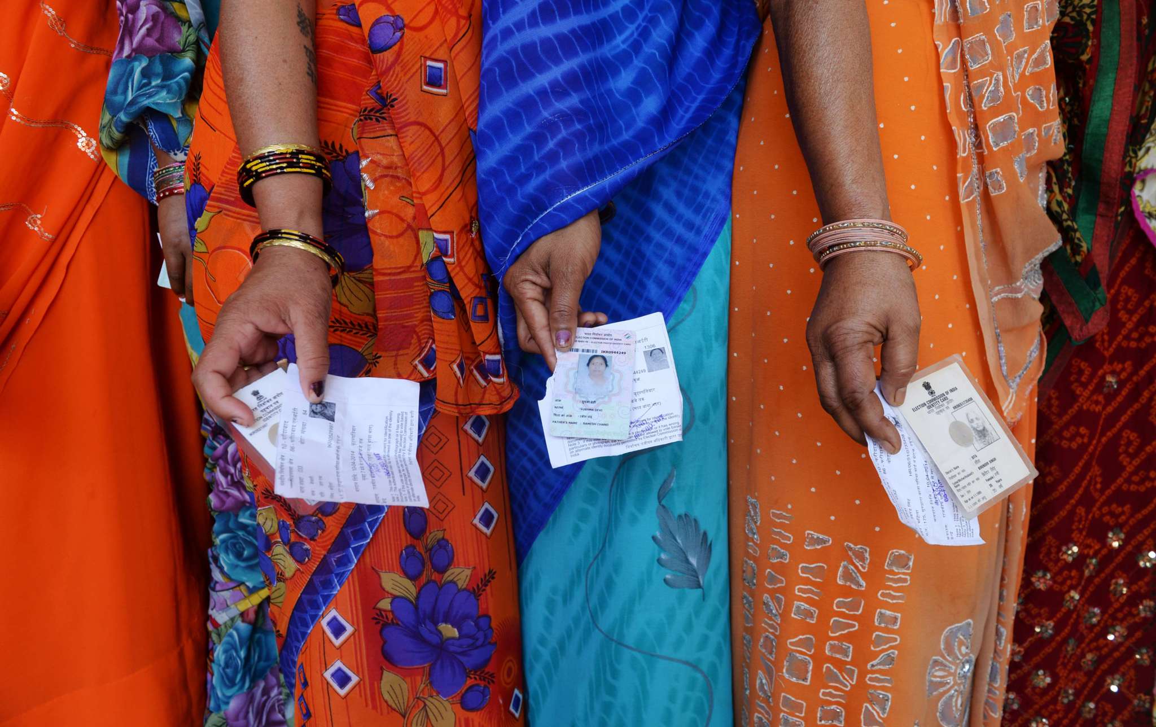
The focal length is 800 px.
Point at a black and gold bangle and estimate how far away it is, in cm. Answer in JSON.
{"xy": [281, 166], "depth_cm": 53.3}
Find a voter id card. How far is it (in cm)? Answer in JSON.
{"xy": [964, 436], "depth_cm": 50.0}
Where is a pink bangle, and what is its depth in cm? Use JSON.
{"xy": [860, 239], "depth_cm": 50.1}
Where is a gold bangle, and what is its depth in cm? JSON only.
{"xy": [873, 246], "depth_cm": 50.1}
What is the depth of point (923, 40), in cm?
57.0
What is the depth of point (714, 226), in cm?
60.5
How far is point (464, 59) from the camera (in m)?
0.568
